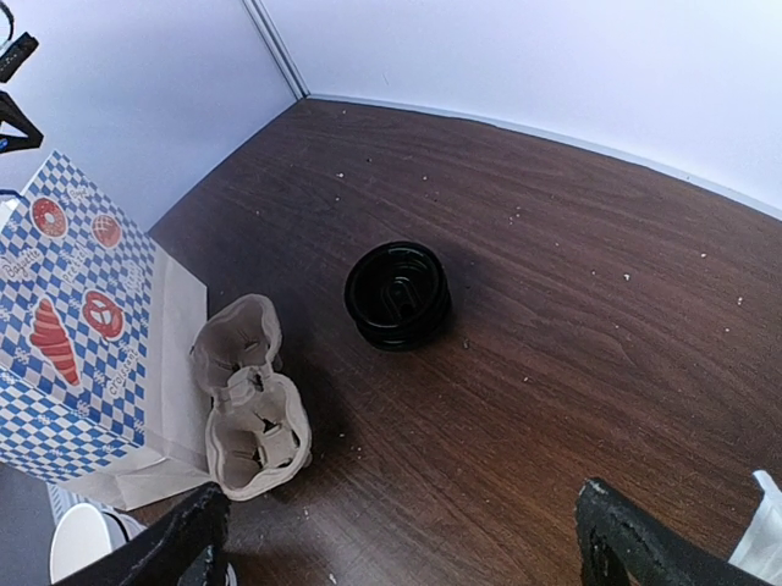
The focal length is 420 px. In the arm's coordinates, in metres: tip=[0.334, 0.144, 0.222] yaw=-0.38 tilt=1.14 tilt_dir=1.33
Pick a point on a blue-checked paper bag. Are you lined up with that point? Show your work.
Blue-checked paper bag: pixel (104, 409)
Where the gripper would land, going straight down: (496, 553)
Gap right in the image ~ -0.261 m
Gap up in the image ~ 0.080 m
Image right, in the arm's axes = (cos(yaw), sin(yaw)) = (cos(-0.38), sin(-0.38)) = (0.929, -0.371)
Image up, in the arm's axes = (-sin(yaw), cos(yaw)) = (0.371, 0.929)
Move = gap right * image right + gap up * image up = -0.261 * (0.929, -0.371) + 0.080 * (0.371, 0.929) = (-0.213, 0.171) m
New position = tip + move = (0.334, 0.144) + (-0.213, 0.171) = (0.121, 0.315) m
Distance to move = sqrt((-0.213)**2 + 0.171**2) = 0.273 m
Lined up (within 0.02 m)? 0.273 >= 0.02, so no
